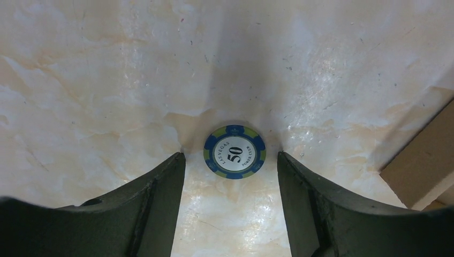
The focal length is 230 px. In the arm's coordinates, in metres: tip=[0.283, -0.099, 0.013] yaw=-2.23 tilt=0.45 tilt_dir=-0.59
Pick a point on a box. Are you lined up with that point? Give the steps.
Box: at (428, 166)
Spot straight below the gripper: (230, 157)
Error right in the image: about 0.109 m
Error up in the image: about 0.009 m (measured in the arm's xy plane; from this camera angle, the point appears below the landing spot)
Image right, in the arm's axes = (cos(yaw), sin(yaw)) = (cos(-2.23), sin(-2.23)) = (-0.612, -0.790)
Image up, in the arm's axes = (-sin(yaw), cos(yaw)) = (0.790, -0.612)
Move = error right * image right + error up * image up = 0.109 * (-0.612, -0.790) + 0.009 * (0.790, -0.612) = (-0.060, -0.092) m
New position = tip + move = (0.283, -0.099) + (-0.060, -0.092) = (0.223, -0.191) m
Length of the move = sqrt((-0.060)^2 + (-0.092)^2) = 0.110 m
Lined up (within 0.02 m)? 0.110 >= 0.02, so no
